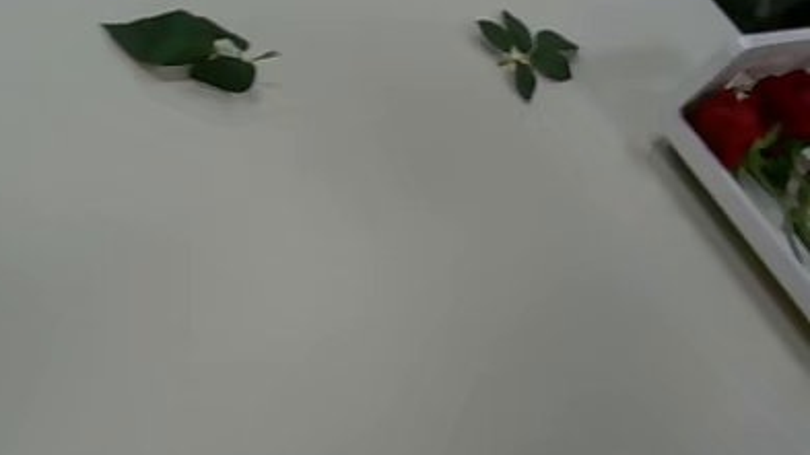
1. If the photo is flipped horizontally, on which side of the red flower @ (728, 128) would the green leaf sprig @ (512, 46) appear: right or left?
right
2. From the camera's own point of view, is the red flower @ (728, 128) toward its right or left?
right
